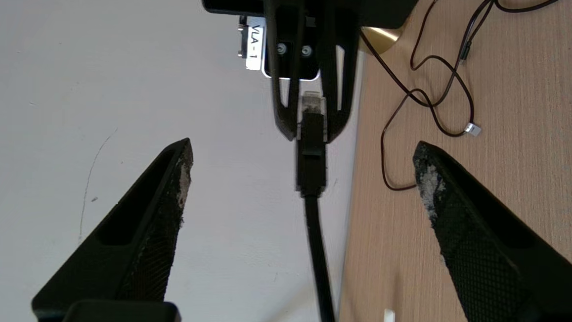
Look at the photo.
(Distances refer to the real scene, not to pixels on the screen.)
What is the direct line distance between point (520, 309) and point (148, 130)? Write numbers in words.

Forty-four centimetres.

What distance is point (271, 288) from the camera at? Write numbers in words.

Forty-seven centimetres.

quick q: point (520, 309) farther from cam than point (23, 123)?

No.

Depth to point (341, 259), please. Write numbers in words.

Fifty-two centimetres.

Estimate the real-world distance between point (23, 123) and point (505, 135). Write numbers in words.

Fifty-five centimetres.

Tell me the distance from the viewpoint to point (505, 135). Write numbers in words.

Thirty-four centimetres.

